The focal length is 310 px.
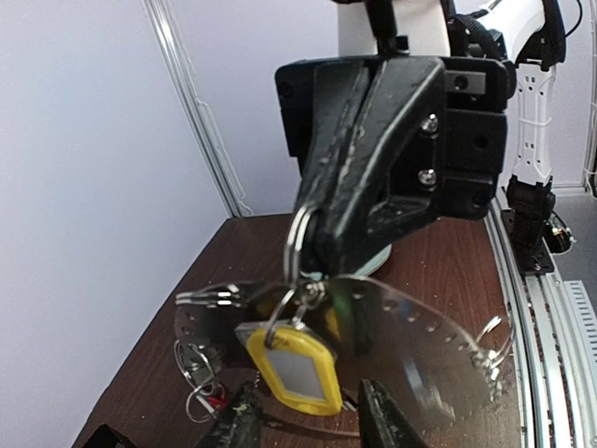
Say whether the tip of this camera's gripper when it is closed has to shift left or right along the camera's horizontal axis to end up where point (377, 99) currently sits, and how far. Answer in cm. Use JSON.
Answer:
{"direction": "right", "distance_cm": 2.0}

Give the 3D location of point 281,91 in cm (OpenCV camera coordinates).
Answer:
(-1.2, -6.2, 12.8)

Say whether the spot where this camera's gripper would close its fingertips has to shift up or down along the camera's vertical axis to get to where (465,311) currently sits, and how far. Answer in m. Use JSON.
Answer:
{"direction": "down", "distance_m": 0.073}

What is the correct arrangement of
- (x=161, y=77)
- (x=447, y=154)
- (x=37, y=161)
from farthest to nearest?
1. (x=161, y=77)
2. (x=37, y=161)
3. (x=447, y=154)

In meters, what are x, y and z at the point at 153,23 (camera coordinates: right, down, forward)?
(-0.405, -0.550, 0.631)

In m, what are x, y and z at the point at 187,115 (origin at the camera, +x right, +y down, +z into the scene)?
(-0.332, -0.324, 0.779)

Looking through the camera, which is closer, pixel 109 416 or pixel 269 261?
pixel 109 416

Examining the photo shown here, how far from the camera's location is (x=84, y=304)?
1.580ft

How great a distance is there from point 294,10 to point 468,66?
0.64m

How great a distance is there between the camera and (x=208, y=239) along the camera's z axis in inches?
33.53

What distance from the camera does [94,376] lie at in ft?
1.54

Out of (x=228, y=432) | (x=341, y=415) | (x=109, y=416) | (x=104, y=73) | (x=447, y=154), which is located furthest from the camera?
(x=104, y=73)

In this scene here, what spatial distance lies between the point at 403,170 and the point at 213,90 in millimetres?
788

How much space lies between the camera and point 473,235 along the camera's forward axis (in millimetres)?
580

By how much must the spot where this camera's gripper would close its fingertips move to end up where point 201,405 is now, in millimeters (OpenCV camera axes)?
(-170, 223, 338)

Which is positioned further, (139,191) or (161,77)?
(161,77)

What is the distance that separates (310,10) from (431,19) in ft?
2.00

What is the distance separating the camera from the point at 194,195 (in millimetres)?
808

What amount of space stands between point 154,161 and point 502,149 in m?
0.73

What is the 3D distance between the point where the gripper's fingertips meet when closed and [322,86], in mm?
102

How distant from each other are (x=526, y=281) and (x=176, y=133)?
85.3 centimetres

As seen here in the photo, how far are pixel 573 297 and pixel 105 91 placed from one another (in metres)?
0.98

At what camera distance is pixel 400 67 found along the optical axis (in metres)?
0.09

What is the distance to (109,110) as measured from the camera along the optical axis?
54.8 centimetres

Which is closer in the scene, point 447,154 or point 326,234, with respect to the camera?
point 326,234

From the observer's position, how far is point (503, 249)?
1.718ft

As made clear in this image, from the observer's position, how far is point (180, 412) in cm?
42.5
